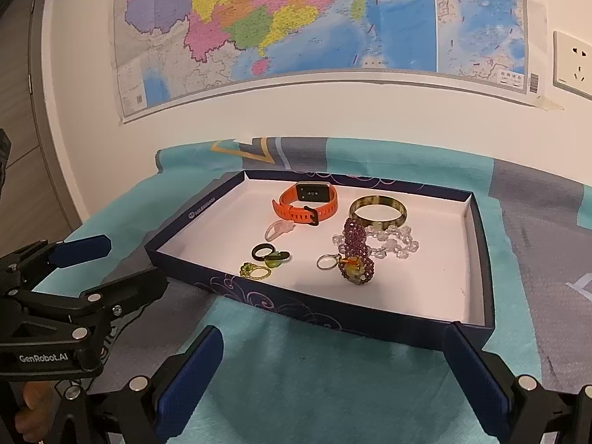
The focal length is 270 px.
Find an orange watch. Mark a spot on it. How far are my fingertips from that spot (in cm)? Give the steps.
Where the fingertips would meet: pixel (333, 325), depth ~ 12.9 cm
Orange watch: pixel (321, 192), depth ~ 31.0 cm
Ahead = object depth - fingertip depth = 31.0 - 12.9 = 18.1 cm
Right of the fingertips ~ -1.3 cm
Down from the fingertips ~ -10.5 cm
Total distance = sqrt(ahead**2 + right**2 + down**2) = sqrt(18.1**2 + (-1.3)**2 + (-10.5)**2) = 21.0 cm
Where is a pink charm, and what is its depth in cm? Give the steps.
Pixel: (282, 226)
Edges: (264, 235), (292, 221)
Apparent span = sqrt((292 - 264)**2 + (235 - 221)**2) = 31 px
Physical span ~ 3.2 cm
Distance from the camera = focal length * physical span / apparent span = 270 * 3.2 / 31 = 27.9 cm
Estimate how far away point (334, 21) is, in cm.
28.6
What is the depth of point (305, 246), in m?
0.254
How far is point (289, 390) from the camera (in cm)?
14.6
